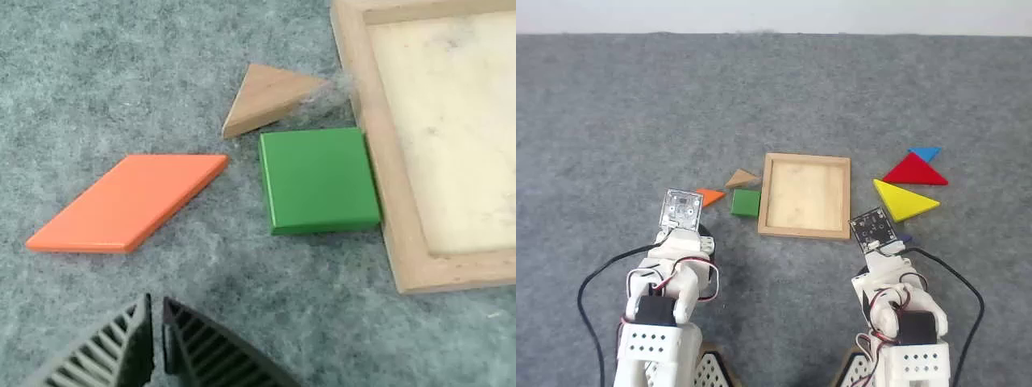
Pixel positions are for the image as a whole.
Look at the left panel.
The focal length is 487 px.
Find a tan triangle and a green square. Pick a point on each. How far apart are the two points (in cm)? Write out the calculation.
Tan triangle: at (266, 98), depth ≈ 17.3 cm
Green square: at (319, 180), depth ≈ 15.5 cm
Gap across the image ≈ 3.4 cm
Depth gap = 17.3 - 15.5 = 1.8 cm
Straight-line distance = √(gap across the image² + depth gap²) = √(3.4² + 1.8²) = 3.8 cm
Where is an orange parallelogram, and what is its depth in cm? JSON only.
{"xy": [129, 202], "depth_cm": 15.8}
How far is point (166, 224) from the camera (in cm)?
16.0
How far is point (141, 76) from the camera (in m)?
0.182
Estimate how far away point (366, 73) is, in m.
0.175
